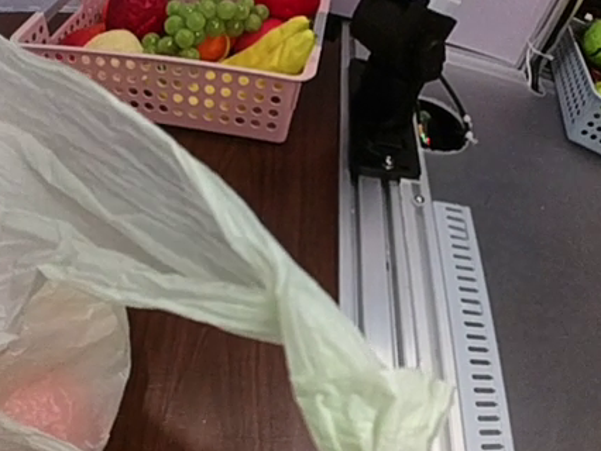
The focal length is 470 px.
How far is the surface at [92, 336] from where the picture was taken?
Roughly 26.4 centimeters.
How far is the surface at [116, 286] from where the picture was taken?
Roughly 18.0 centimeters.
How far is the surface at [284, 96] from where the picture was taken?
Roughly 39.9 centimeters.
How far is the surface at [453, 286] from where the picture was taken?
Roughly 37.4 centimeters.
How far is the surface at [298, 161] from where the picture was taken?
Roughly 44.0 centimeters.
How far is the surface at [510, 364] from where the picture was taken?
Roughly 33.4 centimeters.
